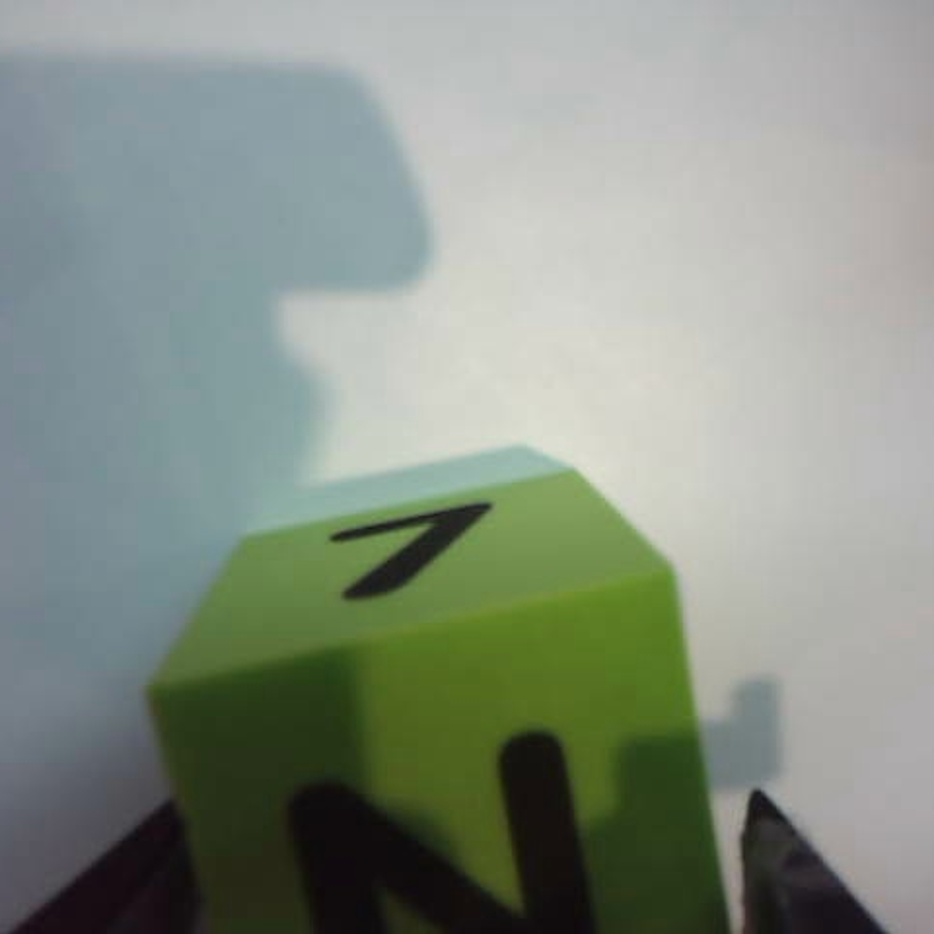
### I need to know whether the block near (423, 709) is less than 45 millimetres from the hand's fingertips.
yes

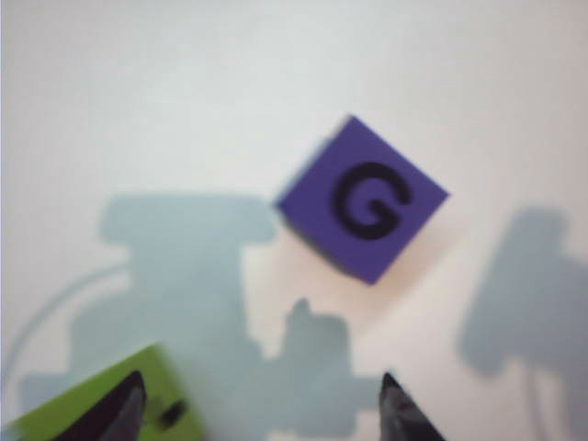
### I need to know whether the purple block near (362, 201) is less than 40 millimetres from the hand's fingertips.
no

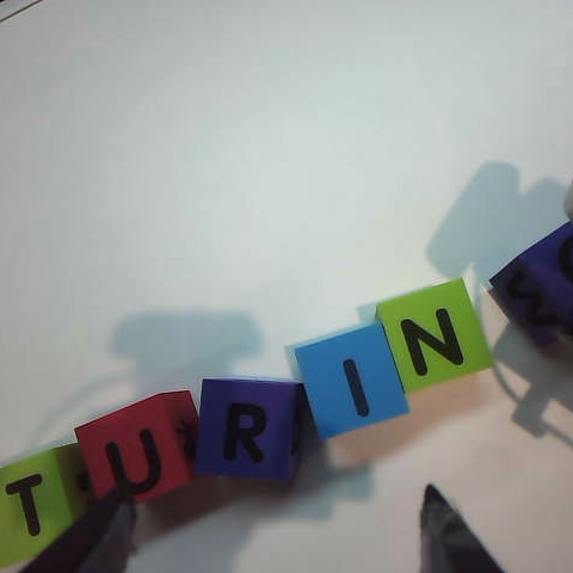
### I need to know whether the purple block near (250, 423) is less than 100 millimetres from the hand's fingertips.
no

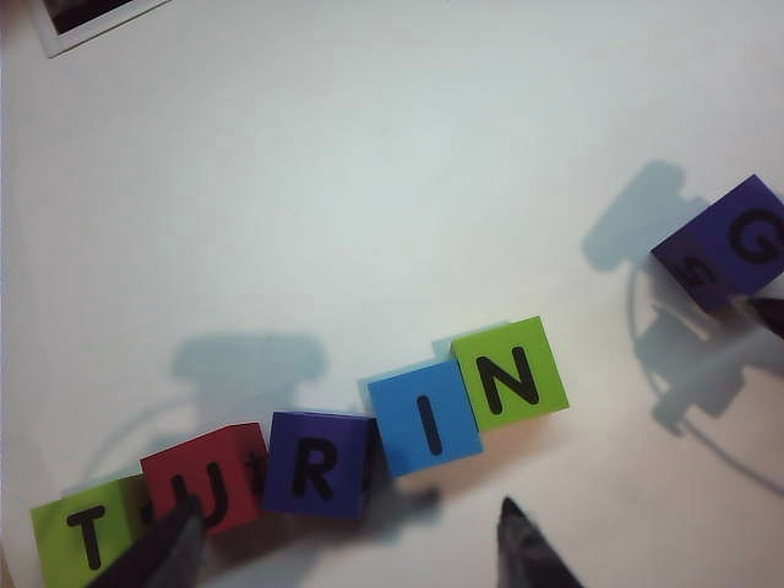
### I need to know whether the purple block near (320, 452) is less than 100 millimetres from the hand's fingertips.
no

